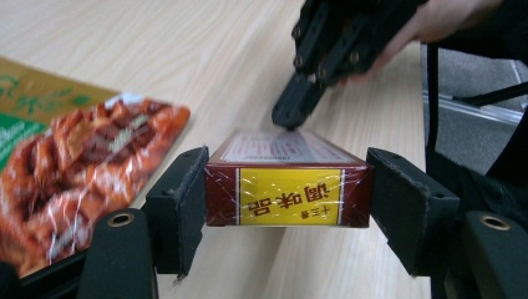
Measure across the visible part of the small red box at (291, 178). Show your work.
Real size ≈ 5.2 cm
Endpoints: (207, 177), (370, 179)
Apparent size = √((370 − 207)² + (179 − 177)²) = 163 px
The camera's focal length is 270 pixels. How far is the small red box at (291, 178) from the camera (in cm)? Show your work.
Distance = focal length × real size / apparent size = 270 × 5.2 / 163 = 8.6 cm
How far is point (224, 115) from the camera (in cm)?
24.2
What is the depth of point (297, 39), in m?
0.195
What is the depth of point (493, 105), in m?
1.206
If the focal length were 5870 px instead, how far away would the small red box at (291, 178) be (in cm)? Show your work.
Distance = focal length × real size / apparent size = 5870 × 5.2 / 163 = 187.3 cm
